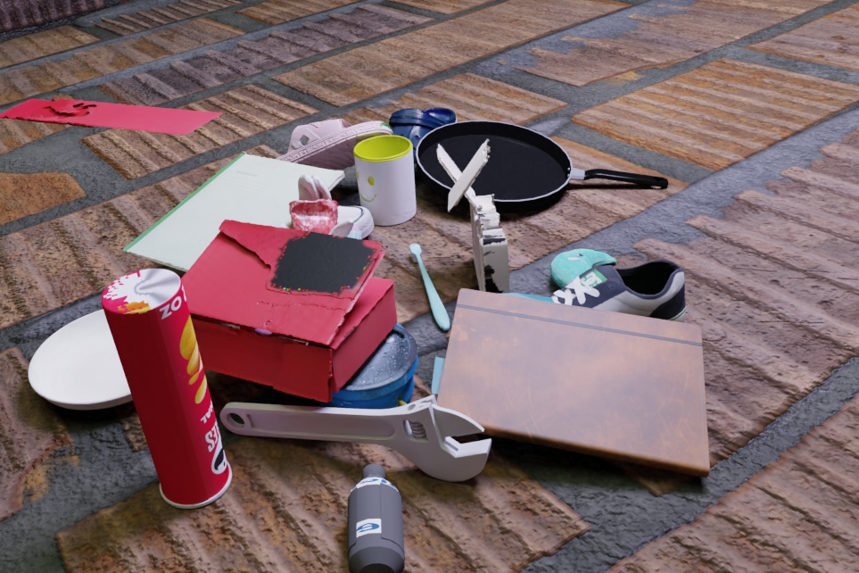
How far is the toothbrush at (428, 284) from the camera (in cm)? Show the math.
Opposite edges: (411, 243), (446, 332)
Actual span across the line of sight ~ 11.7 cm
Span in the image = sqrt((446 - 411)**2 + (332 - 243)**2) = 96 px
Focal length ~ 820 px
Depth = focal length * actual span / span in the image = 820 * 11.7 / 96 = 99.9 cm
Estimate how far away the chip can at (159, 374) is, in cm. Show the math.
Opposite edges: (135, 271), (206, 505)
Actual span across the line of sight ~ 21.7 cm
Span in the image = sqrt((206 - 135)**2 + (505 - 271)**2) = 245 px
Depth = focal length * actual span / span in the image = 820 * 21.7 / 245 = 72.6 cm
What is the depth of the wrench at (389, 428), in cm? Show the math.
Opposite edges: (227, 404), (486, 460)
Actual span across the line of sight ~ 25.0 cm
Span in the image = sqrt((486 - 227)**2 + (460 - 404)**2) = 265 px
Depth = focal length * actual span / span in the image = 820 * 25.0 / 265 = 77.4 cm
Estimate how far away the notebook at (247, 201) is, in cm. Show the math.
Opposite edges: (125, 251), (343, 173)
Actual span across the line of sight ~ 30.1 cm
Span in the image = sqrt((343 - 125)**2 + (251 - 173)**2) = 232 px
Depth = focal length * actual span / span in the image = 820 * 30.1 / 232 = 106.4 cm
